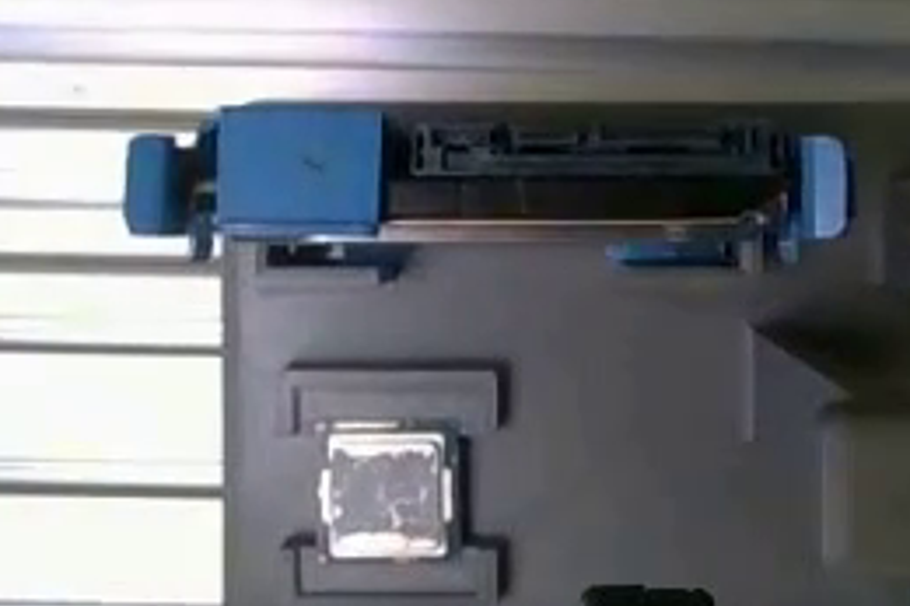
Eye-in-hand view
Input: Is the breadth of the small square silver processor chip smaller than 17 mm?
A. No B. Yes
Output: A. No
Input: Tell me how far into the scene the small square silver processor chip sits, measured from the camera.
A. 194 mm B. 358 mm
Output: B. 358 mm
